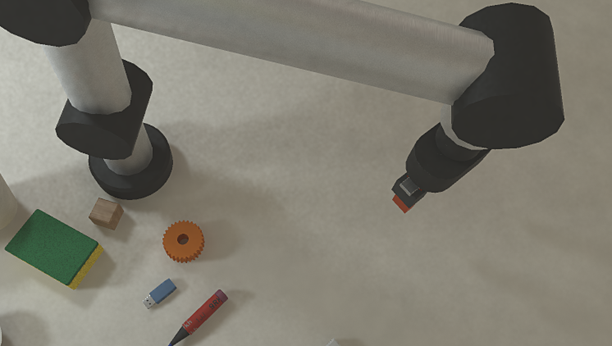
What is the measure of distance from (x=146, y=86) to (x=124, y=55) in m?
0.246

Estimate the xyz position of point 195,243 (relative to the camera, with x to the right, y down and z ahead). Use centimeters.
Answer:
(-14.2, 9.0, 62.5)

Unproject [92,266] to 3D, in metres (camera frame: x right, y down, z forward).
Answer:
(-0.273, 0.119, 0.618)

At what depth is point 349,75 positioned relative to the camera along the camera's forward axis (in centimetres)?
38.4

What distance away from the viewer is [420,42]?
369 mm

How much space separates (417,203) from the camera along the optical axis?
70.5 centimetres

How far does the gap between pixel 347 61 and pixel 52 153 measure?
1.636 feet

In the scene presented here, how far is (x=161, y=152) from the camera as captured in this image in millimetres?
658

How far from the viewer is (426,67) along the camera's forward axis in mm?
373

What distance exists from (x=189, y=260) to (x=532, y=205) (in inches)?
19.52

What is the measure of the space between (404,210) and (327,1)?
31.2cm

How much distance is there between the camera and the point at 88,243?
1.968 feet

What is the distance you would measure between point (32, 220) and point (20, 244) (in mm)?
33

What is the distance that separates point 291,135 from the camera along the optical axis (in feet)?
2.397

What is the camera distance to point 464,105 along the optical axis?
14.91 inches

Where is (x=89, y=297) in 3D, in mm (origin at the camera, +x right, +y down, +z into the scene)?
(-269, 155, 604)

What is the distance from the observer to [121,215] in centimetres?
64.7
